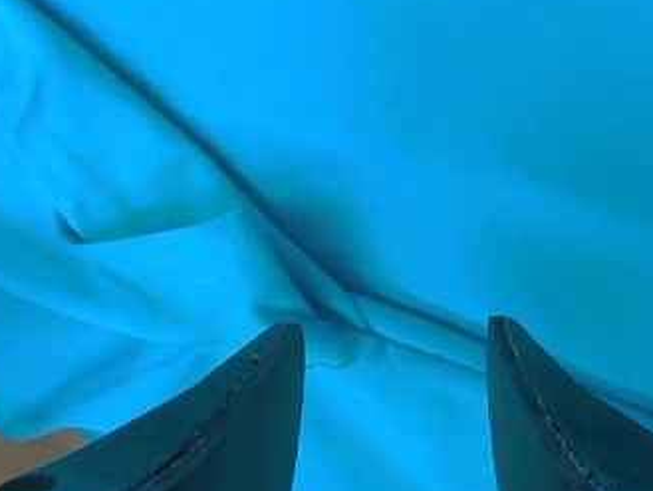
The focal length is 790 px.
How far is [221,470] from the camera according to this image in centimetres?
8.8

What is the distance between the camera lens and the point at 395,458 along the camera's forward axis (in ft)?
0.77

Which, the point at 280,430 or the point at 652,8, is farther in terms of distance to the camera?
the point at 652,8

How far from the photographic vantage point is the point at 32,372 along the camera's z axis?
28.3 centimetres

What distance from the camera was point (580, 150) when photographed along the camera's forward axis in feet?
0.59

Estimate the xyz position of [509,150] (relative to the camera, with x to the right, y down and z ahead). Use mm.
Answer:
(45, -23, 189)

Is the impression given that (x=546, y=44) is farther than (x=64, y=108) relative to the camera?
No

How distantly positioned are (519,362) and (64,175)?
0.603 ft

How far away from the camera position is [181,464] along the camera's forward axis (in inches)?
3.30

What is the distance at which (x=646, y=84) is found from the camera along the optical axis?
16.7 centimetres

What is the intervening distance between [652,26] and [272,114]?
103mm

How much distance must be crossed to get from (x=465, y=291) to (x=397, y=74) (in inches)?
2.34

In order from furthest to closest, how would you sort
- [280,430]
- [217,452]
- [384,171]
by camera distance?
[384,171] > [280,430] > [217,452]

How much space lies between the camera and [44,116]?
0.825 ft

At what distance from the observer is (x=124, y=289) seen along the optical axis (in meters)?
0.25

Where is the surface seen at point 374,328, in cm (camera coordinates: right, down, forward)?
(1.4, 2.4, 22.4)

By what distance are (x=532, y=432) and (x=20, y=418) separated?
0.25 m

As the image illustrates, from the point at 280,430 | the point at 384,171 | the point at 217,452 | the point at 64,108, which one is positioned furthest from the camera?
the point at 64,108

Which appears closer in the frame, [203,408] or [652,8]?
[203,408]

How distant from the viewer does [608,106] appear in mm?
173

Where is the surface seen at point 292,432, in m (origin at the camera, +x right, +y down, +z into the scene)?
(-0.005, 0.031, 0.131)

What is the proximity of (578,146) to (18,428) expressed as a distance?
22.3cm
